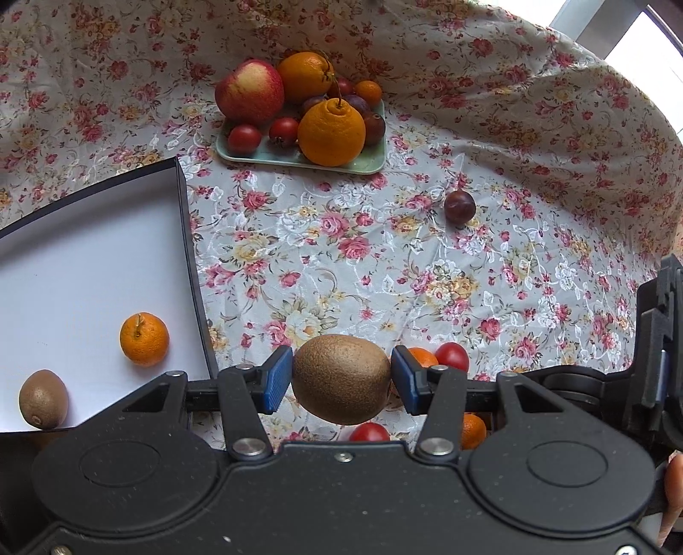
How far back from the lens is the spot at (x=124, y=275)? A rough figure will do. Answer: 0.24 m
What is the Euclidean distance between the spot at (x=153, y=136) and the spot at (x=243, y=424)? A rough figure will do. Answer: 0.38 m
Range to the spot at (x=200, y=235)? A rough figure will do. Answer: 0.27 m
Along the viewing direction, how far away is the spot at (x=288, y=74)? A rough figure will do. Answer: 0.30 m
